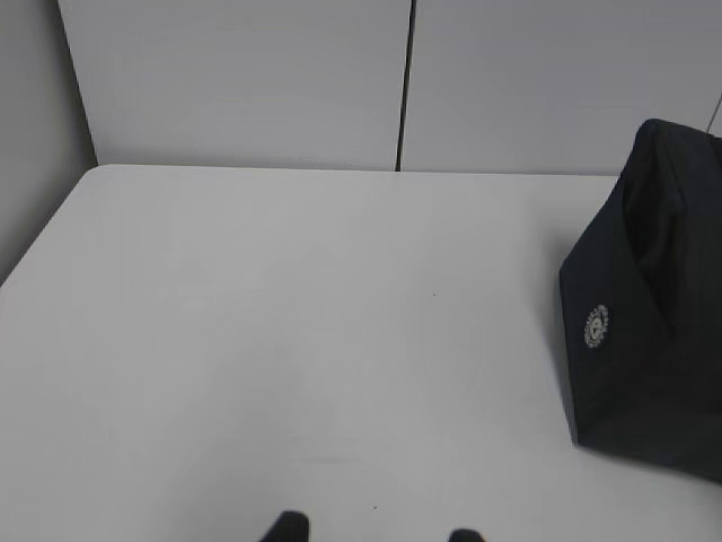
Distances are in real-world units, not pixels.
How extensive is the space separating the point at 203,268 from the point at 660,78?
0.577m

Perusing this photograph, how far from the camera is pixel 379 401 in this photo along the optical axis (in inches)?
16.94

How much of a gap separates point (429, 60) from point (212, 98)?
0.266 m

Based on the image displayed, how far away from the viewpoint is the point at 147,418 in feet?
1.337

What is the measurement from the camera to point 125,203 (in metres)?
0.636

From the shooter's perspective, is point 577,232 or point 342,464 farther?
point 577,232

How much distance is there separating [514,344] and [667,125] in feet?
0.695

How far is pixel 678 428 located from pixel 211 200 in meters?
0.509

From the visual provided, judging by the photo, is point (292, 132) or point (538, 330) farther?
point (292, 132)

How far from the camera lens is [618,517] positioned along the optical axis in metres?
0.365

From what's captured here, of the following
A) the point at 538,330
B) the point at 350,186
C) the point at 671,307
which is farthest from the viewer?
the point at 350,186

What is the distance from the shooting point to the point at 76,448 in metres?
0.386

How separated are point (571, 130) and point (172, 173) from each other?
0.510 m

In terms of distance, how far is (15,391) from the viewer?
42.2cm

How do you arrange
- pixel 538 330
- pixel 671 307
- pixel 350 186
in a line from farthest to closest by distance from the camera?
1. pixel 350 186
2. pixel 538 330
3. pixel 671 307

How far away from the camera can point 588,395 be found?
1.308 ft

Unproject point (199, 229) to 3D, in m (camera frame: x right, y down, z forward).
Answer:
(-0.175, -0.024, 0.602)

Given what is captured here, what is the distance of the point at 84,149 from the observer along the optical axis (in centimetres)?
73.8

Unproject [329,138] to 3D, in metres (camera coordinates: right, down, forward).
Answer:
(-0.040, -0.147, 0.715)

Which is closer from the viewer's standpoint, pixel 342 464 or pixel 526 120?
pixel 342 464

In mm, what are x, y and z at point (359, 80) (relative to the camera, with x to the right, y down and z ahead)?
(-2, -206, 670)

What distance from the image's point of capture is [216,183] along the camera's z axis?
682 millimetres

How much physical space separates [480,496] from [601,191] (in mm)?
470
